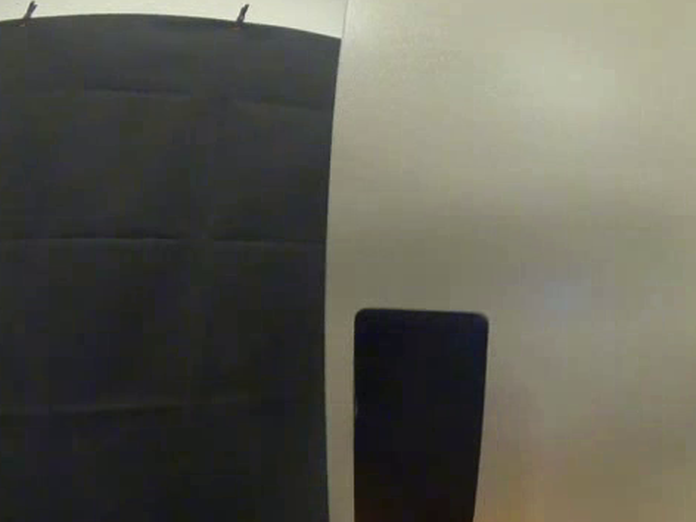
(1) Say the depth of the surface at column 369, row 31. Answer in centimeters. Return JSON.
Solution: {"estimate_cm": 17.4}
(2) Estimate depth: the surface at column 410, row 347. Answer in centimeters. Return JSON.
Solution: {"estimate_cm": 10.8}
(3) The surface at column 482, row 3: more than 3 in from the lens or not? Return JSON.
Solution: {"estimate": true}
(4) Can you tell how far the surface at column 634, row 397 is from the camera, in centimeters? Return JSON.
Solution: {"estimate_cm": 11.5}
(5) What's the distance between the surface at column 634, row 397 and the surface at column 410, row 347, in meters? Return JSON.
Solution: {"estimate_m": 0.073}
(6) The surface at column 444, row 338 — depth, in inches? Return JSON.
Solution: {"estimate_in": 4.2}
